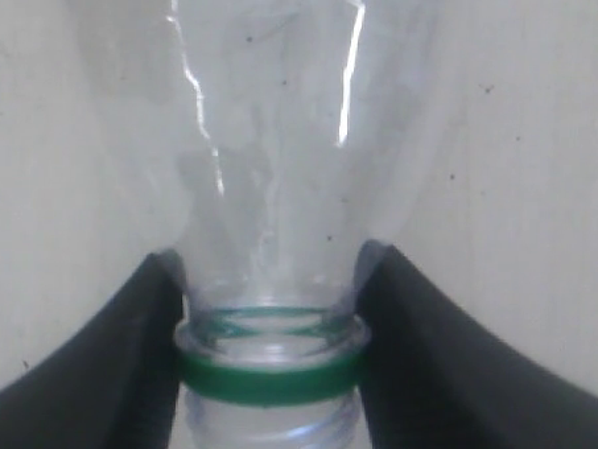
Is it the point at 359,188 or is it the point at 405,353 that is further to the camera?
the point at 359,188

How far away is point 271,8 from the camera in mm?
141

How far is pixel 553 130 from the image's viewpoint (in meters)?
0.143

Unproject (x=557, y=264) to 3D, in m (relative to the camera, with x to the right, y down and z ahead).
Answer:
(0.057, 0.009, 0.148)

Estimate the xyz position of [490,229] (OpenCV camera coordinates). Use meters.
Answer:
(0.042, 0.001, 0.148)

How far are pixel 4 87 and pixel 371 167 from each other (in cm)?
9.1

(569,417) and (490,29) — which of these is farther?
(490,29)

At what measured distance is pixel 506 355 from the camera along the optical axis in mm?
89

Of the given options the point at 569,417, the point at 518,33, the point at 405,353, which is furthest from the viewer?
the point at 518,33

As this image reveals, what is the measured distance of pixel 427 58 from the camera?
144mm

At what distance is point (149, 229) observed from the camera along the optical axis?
15.6 cm

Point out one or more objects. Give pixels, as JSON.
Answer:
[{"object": "plastic water bottle", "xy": [265, 128]}, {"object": "green ring", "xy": [265, 378]}]

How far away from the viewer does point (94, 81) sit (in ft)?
0.497

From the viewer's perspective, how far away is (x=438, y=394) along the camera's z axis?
0.280 feet

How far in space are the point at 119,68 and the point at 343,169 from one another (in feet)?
0.190

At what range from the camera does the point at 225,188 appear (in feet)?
0.486

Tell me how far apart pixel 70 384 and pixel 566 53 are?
0.118 meters

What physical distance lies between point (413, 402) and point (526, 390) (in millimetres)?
19
